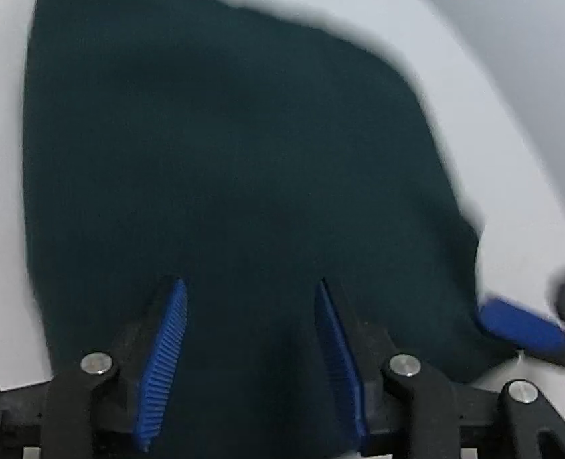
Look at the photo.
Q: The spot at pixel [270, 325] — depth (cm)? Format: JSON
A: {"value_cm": 18.4}
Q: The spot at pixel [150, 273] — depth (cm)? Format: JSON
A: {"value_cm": 16.4}
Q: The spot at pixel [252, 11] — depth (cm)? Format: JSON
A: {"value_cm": 29.1}
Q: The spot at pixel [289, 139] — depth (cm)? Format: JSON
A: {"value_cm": 23.5}
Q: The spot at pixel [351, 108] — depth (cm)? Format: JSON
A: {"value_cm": 28.2}
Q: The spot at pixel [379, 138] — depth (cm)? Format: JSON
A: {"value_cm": 27.5}
